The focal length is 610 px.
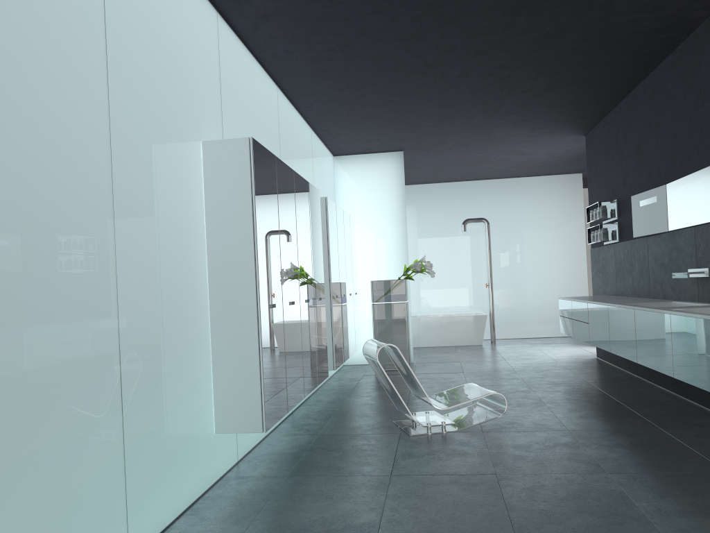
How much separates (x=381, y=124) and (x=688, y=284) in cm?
470

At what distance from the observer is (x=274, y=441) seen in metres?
5.76

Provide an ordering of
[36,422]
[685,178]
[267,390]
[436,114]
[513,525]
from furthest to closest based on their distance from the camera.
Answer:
1. [436,114]
2. [685,178]
3. [267,390]
4. [513,525]
5. [36,422]

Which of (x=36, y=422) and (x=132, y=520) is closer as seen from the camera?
(x=36, y=422)

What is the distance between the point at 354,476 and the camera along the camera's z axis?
459 cm

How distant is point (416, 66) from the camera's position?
266 inches

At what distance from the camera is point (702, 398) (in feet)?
20.9

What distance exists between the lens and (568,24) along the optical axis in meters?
5.81

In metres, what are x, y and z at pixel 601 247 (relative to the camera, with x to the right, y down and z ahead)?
(3.93, -0.52, 9.79)

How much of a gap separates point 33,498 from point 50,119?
65.4 inches

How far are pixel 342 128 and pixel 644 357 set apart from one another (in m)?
5.41

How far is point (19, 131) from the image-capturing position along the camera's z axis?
258cm

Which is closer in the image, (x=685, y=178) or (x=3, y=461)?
(x=3, y=461)

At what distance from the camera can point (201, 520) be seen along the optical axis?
386 centimetres

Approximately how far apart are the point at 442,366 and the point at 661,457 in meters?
5.74

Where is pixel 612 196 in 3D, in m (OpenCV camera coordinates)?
(3.83, -1.23, 9.13)

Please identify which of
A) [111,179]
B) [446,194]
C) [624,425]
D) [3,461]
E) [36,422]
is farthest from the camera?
[446,194]

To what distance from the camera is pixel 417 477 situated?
4.49 meters

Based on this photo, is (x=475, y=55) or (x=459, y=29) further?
(x=475, y=55)

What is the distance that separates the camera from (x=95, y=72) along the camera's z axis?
10.5 feet

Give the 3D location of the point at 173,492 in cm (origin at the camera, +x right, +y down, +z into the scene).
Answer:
(-115, 134, 388)

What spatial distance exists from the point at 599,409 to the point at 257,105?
4.74m

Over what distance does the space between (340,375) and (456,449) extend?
4.82 m
